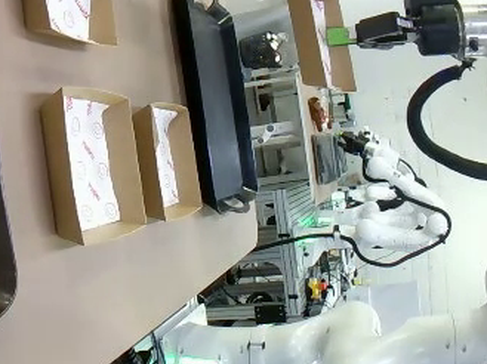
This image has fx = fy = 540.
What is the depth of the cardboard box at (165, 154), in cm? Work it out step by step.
True size ≈ 15.6 cm
Edges: (158, 102), (175, 217)
Size in pixels = √((175 - 158)² + (217 - 102)²) = 116 px
Distance from the camera = focal length × true size / size in pixels = 540 × 15.6 / 116 = 72.6 cm
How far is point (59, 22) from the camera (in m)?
0.50
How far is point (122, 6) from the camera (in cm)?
63.4
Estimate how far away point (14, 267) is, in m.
0.38
